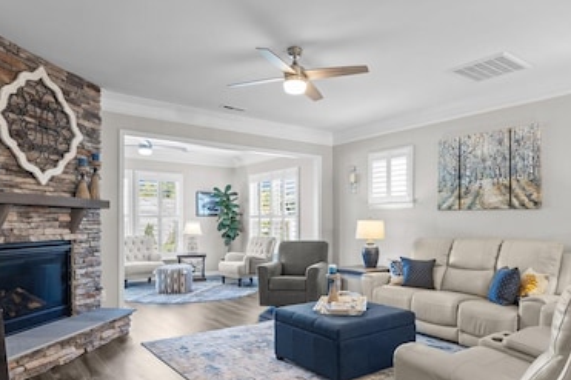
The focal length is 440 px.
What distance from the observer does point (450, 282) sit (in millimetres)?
4723

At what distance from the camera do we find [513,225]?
4.69m

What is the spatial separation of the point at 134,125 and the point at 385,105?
3.14m

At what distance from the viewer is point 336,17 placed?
3.27 meters

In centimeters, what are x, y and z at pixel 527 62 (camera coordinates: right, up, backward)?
(227, 119, -399)

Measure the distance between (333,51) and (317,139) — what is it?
3510 millimetres

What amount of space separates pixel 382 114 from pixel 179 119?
108 inches

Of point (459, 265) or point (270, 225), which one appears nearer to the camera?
point (459, 265)

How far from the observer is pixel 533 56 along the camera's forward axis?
384 centimetres

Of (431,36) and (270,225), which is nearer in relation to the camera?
(431,36)

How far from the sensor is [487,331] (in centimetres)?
374

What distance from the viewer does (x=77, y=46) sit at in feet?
13.5

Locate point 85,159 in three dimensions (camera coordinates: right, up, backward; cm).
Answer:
(-205, 30, -484)

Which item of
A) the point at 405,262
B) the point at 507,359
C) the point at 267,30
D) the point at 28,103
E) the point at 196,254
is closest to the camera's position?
the point at 507,359

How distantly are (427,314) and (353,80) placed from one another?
2584 millimetres

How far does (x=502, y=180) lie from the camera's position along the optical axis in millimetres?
4799

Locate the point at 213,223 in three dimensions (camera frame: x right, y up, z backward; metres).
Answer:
(-1.62, -0.81, -10.26)

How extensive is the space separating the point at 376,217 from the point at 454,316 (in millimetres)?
2613

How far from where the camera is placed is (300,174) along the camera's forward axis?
8.58 meters

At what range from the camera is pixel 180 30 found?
3.62m

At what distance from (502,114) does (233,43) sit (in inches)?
123

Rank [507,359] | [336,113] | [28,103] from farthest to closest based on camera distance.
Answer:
[336,113] → [28,103] → [507,359]

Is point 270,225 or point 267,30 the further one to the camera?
point 270,225
